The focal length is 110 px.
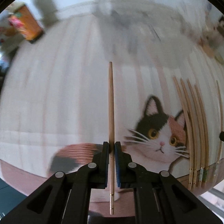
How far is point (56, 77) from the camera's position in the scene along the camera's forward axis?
17.6 centimetres

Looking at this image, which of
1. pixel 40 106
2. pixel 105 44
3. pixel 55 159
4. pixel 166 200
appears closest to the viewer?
pixel 166 200

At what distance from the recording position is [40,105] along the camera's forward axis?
165mm

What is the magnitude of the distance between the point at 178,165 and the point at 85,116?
0.572 feet

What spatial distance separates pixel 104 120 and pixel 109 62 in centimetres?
10.3

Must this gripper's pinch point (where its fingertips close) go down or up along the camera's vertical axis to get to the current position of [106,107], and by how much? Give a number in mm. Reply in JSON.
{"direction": "up", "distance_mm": 49}

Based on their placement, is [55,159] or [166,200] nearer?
[166,200]

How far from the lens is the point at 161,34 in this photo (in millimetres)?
196

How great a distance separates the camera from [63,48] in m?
0.193

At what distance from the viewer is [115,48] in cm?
18.5

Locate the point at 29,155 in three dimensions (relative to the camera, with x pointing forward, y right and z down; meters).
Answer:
(0.145, -0.159, 0.081)

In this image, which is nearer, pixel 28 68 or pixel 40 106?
pixel 40 106

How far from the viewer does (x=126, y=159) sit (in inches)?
3.51

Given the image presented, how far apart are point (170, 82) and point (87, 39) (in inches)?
7.85

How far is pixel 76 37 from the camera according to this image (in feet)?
0.654

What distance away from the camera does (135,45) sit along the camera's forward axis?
18.6 centimetres

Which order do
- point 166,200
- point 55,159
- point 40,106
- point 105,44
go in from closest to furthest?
point 166,200 < point 55,159 < point 40,106 < point 105,44

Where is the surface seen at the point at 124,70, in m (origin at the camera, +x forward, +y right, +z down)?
(0.173, 0.021, -0.072)

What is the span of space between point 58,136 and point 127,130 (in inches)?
4.31

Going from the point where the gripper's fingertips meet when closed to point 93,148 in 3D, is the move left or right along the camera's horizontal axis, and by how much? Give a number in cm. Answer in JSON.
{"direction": "left", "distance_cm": 2.5}

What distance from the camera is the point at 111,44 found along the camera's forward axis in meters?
0.188

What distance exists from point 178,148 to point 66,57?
26.9 centimetres

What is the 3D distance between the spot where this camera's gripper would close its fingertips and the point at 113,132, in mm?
19

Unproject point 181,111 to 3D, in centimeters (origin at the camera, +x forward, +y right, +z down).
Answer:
(15.4, 11.9, -0.2)

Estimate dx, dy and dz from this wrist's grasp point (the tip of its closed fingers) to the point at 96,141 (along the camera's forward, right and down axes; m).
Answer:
(0.021, -0.021, 0.002)

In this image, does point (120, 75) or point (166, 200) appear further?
point (120, 75)

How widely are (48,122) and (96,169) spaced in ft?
0.435
